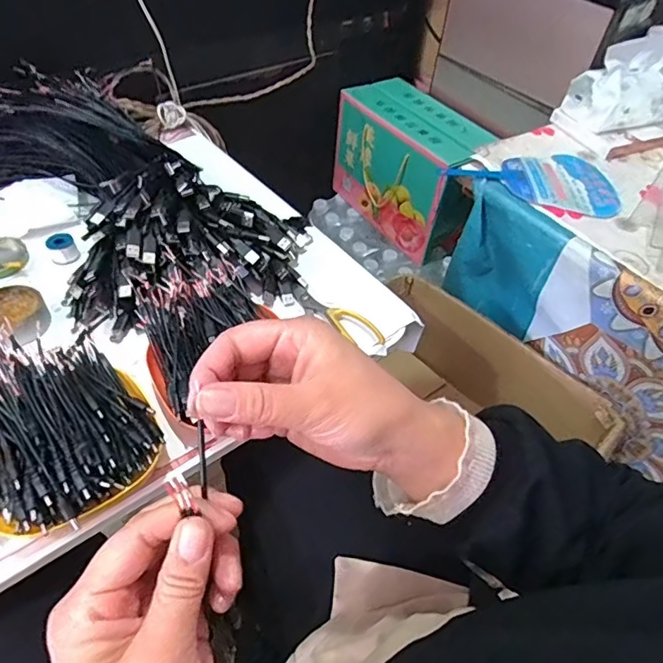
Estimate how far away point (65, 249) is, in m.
0.59
